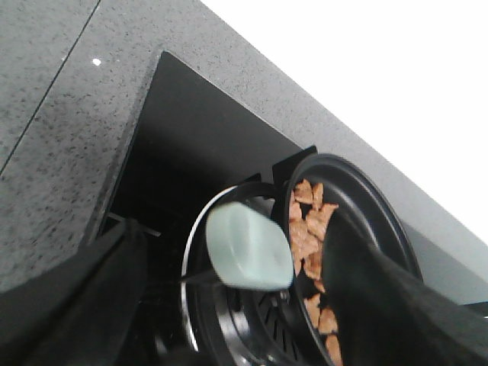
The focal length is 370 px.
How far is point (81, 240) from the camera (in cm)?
22.2
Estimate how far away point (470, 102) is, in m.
0.477
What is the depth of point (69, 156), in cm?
23.6
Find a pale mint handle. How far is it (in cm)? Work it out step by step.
Location: (249, 255)
Edge pixels: (249, 208), (249, 288)
Apparent span = 288 - 208 = 80 px
Physical span: about 3.1 cm
Depth = focal length * physical span / apparent span = 370 * 3.1 / 80 = 14.3 cm
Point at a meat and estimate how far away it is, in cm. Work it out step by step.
Location: (303, 194)
Edge pixels: (302, 182), (304, 203)
Apparent span = sqrt((304 - 302)^2 + (203 - 182)^2) = 21 px
Physical span: about 1.6 cm
Depth = focal length * physical span / apparent span = 370 * 1.6 / 21 = 28.2 cm
